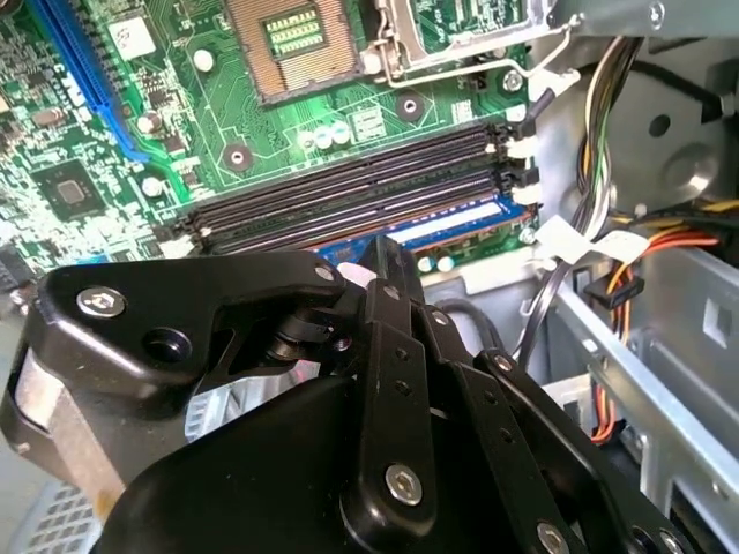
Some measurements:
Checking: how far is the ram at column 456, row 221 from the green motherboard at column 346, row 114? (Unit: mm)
around 63 millimetres

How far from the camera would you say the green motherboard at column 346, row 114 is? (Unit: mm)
around 187 millimetres

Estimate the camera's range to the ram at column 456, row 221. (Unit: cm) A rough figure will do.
around 19 centimetres

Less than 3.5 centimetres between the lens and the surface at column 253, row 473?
no

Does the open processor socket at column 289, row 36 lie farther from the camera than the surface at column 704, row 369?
no

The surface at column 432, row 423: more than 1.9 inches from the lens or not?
yes

